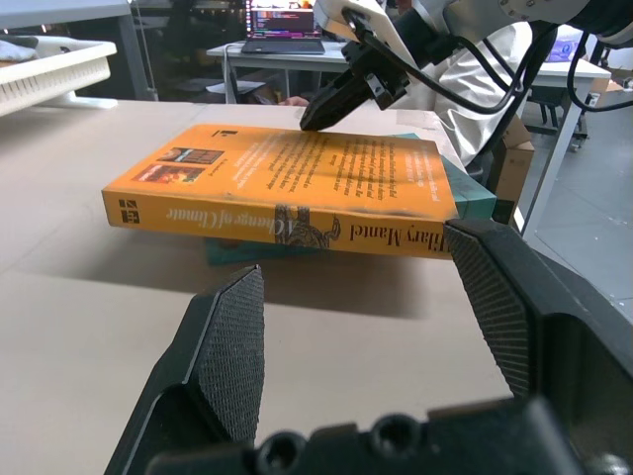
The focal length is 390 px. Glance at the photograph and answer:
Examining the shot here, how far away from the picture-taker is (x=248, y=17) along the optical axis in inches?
54.91

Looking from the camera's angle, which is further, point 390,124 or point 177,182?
point 390,124

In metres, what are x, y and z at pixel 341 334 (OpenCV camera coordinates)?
(0.015, 0.058, 0.236)

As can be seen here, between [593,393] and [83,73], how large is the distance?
688 millimetres

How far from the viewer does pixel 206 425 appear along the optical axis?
2.71 inches

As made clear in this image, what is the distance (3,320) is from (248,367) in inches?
8.94

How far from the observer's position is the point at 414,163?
12.21 inches

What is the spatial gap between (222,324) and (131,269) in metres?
0.24

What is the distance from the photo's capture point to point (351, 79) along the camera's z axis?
336 mm

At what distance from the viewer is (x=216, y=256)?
28.8cm

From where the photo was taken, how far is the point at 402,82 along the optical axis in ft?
1.07

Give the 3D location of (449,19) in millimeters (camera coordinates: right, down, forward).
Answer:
(105, -174, 304)

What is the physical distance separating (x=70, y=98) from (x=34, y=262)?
0.48 metres

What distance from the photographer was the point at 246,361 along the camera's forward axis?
8.7 centimetres

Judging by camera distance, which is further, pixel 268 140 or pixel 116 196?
pixel 268 140

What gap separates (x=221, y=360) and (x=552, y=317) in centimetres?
5.8

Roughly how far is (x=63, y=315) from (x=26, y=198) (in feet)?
0.62

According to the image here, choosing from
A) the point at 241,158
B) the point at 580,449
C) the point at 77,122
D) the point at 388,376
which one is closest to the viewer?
the point at 580,449

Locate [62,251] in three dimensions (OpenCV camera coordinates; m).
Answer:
(-0.194, 0.009, 0.295)

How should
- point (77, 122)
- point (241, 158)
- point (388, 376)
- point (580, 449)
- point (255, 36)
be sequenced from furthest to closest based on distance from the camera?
point (255, 36), point (77, 122), point (241, 158), point (388, 376), point (580, 449)

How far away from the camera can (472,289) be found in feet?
0.28

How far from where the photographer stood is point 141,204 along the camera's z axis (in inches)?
9.77
